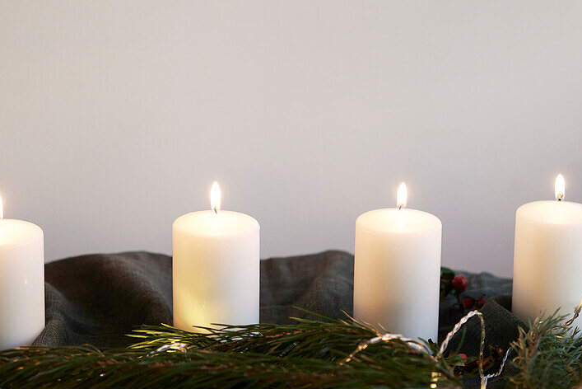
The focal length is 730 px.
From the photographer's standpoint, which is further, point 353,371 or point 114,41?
point 114,41

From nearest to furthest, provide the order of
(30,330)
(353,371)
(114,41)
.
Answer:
1. (353,371)
2. (30,330)
3. (114,41)

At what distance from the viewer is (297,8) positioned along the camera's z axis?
4.69ft

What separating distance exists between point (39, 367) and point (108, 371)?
5 centimetres

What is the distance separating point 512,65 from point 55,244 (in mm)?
1026

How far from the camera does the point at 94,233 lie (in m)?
1.54

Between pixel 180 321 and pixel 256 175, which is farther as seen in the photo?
pixel 256 175

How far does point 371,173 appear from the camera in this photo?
5.07ft

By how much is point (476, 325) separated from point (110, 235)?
3.24ft

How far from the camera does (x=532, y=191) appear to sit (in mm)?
1586

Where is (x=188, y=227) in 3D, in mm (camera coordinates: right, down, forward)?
(-96, 31, 679)

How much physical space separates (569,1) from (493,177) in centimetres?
38

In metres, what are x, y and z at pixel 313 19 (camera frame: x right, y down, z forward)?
(0.04, -0.35, 1.44)

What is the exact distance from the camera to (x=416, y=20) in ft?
4.79

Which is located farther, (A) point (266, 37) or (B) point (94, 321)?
(A) point (266, 37)

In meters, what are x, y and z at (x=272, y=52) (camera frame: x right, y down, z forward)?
(-0.04, -0.29, 1.45)

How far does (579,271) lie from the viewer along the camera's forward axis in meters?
0.74

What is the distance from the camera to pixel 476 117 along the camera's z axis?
1.53 meters

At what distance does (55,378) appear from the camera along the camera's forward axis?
0.49 meters

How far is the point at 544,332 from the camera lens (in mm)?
557

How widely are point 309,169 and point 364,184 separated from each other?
0.12 metres

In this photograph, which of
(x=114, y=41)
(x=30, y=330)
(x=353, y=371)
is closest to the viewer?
(x=353, y=371)

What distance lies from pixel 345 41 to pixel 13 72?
0.67 meters
